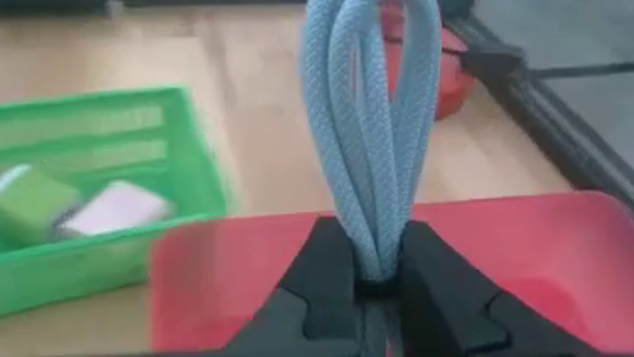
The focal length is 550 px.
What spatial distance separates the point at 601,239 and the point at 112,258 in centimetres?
26.6

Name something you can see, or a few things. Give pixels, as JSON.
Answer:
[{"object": "blue-grey cable", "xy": [373, 98]}]

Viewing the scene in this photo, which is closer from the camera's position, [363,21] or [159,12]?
[363,21]

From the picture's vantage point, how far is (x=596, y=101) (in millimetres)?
2264

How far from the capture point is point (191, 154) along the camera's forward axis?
325 millimetres

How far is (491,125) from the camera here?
1.490 feet

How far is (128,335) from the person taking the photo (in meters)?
0.281

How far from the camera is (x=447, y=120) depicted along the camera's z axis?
1.483 feet

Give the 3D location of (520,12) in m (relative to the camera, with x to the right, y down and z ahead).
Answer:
(1.065, -0.870, 2.794)

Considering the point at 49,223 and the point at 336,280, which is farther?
the point at 49,223

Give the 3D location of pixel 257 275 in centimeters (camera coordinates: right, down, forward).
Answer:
(-3.0, 4.9, 28.2)

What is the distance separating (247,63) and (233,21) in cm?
7.4

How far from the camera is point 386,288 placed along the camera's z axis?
93 millimetres

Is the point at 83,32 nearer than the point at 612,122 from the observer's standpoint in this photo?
Yes

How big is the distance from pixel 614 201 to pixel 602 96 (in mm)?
2292

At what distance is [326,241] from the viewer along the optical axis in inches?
3.59

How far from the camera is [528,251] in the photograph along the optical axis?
32.2cm

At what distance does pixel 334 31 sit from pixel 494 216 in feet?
0.780
